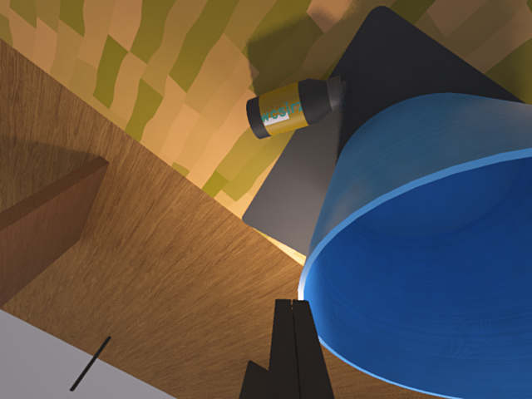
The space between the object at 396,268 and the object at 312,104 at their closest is 2.9cm.
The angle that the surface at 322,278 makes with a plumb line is 8°.
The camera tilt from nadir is 38°.
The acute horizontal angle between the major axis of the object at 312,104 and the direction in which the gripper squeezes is 22°.
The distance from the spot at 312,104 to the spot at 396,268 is 22.8cm.
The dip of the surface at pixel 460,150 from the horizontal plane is 83°.
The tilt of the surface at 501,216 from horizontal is 81°.
